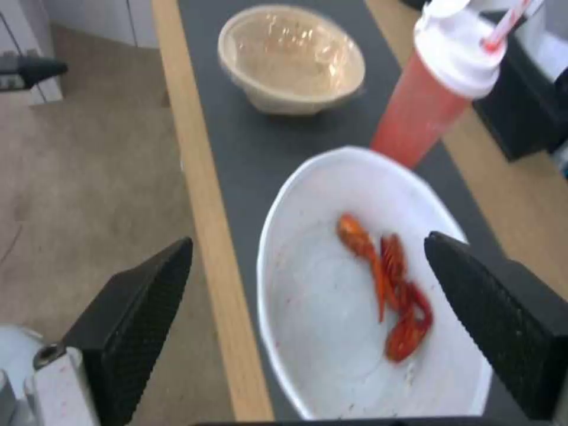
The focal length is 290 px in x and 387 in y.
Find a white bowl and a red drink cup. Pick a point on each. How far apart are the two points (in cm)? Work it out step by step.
White bowl: pixel (294, 63), depth ~ 47.0 cm
Red drink cup: pixel (450, 71), depth ~ 26.9 cm
Difference across the image ~ 16.5 cm
Depth difference = 47.0 - 26.9 = 20.1 cm
Distance = sqrt(difference across the image**2 + depth difference**2) = sqrt(16.5**2 + 20.1**2) = 26.0 cm
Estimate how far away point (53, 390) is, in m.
0.060
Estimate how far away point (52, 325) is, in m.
0.956
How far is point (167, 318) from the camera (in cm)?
10.1
